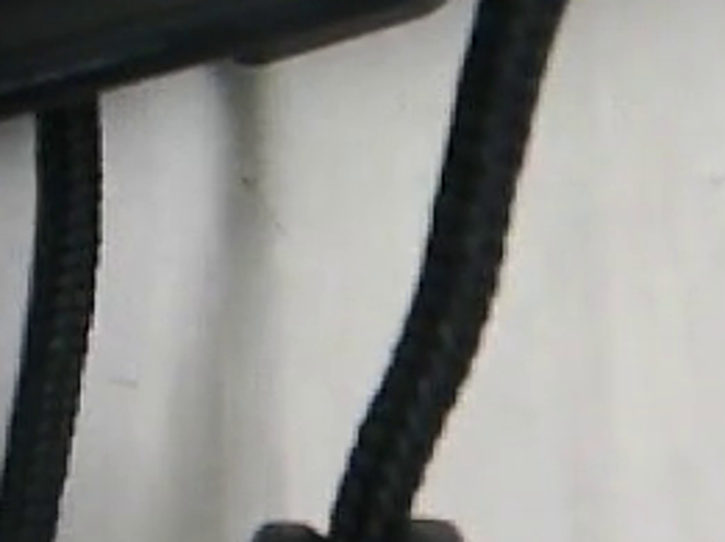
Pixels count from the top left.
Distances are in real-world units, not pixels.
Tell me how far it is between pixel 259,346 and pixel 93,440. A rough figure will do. They're about 2 centimeters apart.
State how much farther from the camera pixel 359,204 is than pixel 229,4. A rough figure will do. Around 6 centimeters deeper.
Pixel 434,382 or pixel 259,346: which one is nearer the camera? Pixel 434,382 is in front.
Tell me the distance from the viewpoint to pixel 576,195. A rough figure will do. Its depth is about 18 centimeters.
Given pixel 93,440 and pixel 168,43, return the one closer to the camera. Pixel 168,43 is closer.
